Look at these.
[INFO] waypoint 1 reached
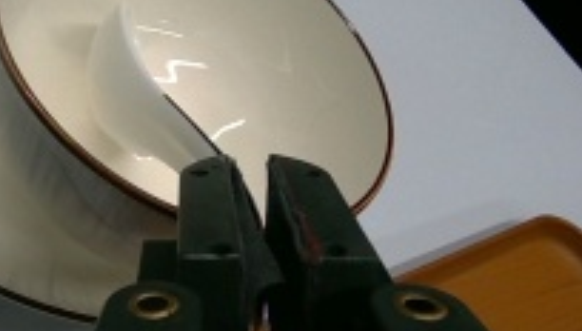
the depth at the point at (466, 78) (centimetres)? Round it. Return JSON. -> {"estimate_cm": 40}
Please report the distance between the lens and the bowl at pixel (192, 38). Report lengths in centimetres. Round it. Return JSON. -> {"estimate_cm": 20}
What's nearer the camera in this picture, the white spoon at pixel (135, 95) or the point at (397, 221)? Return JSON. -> {"estimate": "white spoon at pixel (135, 95)"}
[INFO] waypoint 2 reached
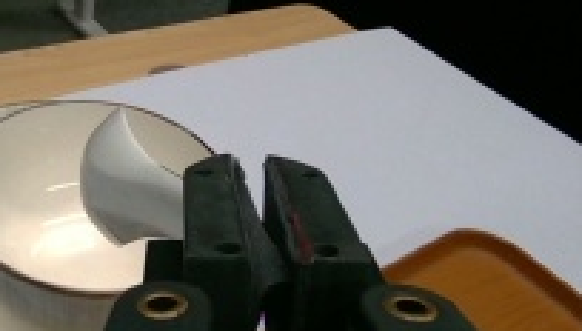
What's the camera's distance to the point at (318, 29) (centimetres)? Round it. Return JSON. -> {"estimate_cm": 65}
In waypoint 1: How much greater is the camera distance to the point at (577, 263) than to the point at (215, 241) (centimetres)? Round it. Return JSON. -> {"estimate_cm": 25}
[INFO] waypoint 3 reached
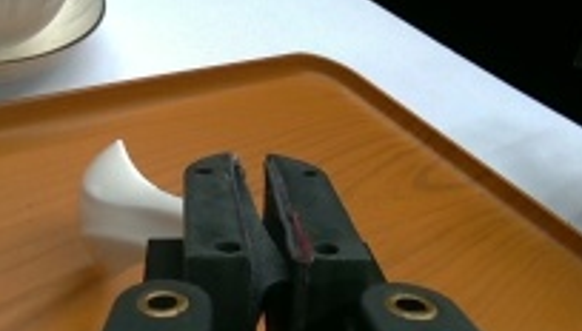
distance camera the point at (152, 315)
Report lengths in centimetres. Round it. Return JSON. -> {"estimate_cm": 7}
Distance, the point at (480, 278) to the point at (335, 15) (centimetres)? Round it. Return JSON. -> {"estimate_cm": 30}
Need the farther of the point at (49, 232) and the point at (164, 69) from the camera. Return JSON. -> {"estimate": "point at (164, 69)"}
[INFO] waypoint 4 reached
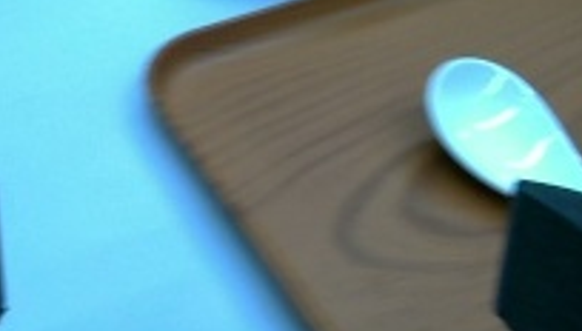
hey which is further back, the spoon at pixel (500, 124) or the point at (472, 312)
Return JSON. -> {"estimate": "spoon at pixel (500, 124)"}
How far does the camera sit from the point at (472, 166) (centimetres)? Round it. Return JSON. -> {"estimate_cm": 22}
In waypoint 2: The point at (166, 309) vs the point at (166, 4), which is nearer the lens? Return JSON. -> {"estimate": "point at (166, 309)"}
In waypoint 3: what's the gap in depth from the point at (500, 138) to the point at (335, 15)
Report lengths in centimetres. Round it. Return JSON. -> {"estimate_cm": 8}
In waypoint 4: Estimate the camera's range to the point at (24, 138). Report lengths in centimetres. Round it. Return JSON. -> {"estimate_cm": 23}
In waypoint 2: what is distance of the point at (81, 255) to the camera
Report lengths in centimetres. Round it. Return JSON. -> {"estimate_cm": 27}
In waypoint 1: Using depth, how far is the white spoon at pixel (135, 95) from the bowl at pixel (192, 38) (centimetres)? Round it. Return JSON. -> {"estimate_cm": 4}
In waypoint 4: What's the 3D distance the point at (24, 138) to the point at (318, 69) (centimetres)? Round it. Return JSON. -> {"estimate_cm": 12}
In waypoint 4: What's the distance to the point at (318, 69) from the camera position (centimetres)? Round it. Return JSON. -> {"estimate_cm": 27}
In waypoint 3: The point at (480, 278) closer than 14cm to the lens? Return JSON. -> {"estimate": false}
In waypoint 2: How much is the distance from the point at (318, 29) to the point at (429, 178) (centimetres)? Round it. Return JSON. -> {"estimate_cm": 26}
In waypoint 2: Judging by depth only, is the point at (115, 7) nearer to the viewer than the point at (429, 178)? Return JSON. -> {"estimate": false}
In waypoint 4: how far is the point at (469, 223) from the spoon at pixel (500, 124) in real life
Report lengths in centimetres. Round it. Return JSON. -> {"estimate_cm": 4}
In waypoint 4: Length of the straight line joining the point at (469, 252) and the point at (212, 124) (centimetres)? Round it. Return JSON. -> {"estimate_cm": 10}
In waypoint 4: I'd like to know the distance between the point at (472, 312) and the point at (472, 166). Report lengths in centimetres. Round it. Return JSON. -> {"estimate_cm": 5}
